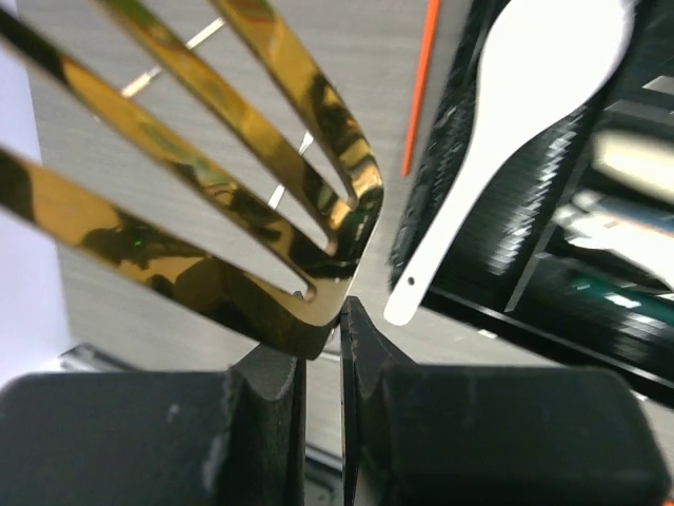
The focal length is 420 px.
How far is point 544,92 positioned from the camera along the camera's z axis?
0.218 meters

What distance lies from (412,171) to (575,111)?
0.106 meters

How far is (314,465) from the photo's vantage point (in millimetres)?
437

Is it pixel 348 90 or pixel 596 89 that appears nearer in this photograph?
pixel 596 89

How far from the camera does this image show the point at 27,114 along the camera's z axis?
1.431 feet

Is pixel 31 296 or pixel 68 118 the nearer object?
pixel 68 118

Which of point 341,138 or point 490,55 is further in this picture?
point 490,55

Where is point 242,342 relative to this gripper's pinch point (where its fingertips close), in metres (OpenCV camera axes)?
(-0.093, 0.069, 0.269)

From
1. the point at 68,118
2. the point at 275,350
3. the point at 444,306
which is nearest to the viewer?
the point at 275,350

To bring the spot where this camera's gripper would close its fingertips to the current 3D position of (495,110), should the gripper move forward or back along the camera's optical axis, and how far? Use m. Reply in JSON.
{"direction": "forward", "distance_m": 0.081}

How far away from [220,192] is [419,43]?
230 mm

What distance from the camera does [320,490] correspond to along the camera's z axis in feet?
1.438

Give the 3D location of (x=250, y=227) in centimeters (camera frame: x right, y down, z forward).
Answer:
(-2.0, -0.6, 9.4)

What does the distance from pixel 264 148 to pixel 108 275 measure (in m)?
0.448

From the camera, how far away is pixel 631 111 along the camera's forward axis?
0.725ft

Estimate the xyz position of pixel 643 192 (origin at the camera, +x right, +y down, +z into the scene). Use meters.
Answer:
(0.172, -0.035, 0.230)

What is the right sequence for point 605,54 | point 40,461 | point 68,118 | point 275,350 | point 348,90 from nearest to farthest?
point 40,461, point 275,350, point 605,54, point 348,90, point 68,118

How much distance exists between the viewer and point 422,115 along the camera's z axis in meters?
0.280

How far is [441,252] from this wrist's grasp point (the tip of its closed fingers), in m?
0.123

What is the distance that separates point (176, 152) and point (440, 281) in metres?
0.213

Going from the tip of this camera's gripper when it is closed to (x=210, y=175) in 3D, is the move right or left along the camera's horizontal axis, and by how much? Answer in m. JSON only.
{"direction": "left", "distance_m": 0.024}

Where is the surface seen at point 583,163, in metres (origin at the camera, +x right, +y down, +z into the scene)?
(0.141, -0.052, 0.235)

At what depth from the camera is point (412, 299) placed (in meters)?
0.263

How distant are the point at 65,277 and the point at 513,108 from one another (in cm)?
52.3

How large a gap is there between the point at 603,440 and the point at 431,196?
22.3cm

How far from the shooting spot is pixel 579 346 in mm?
252

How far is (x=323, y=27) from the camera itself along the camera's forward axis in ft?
0.941
